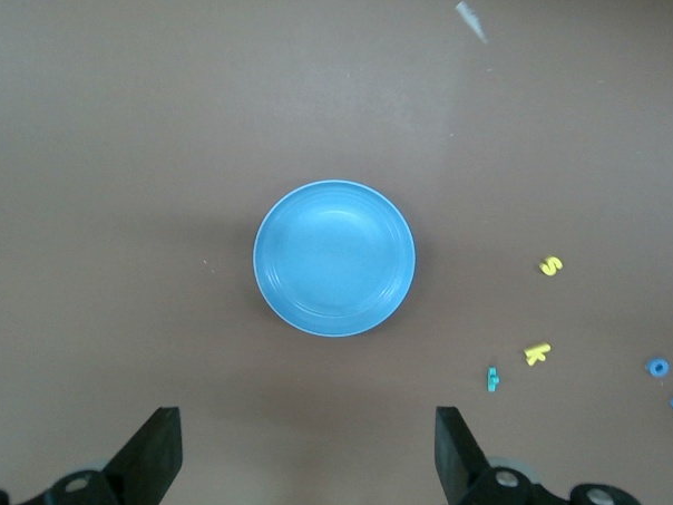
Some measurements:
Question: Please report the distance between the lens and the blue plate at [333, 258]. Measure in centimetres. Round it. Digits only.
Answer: 55

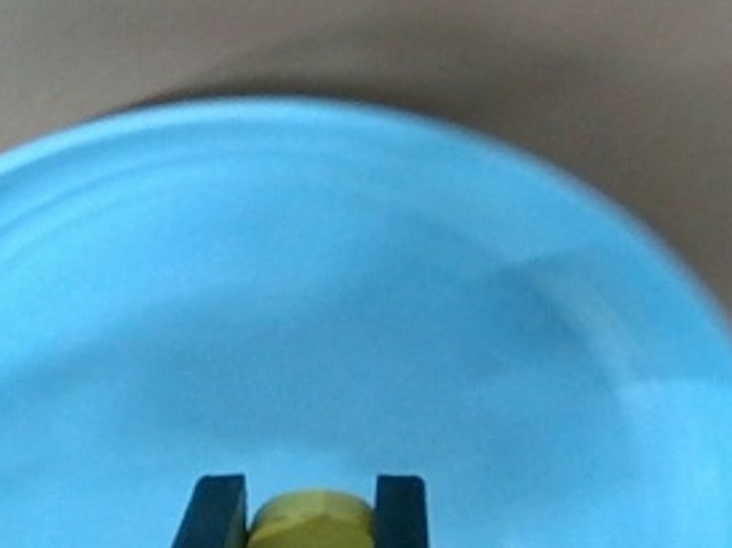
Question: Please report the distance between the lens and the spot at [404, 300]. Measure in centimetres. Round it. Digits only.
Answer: 20

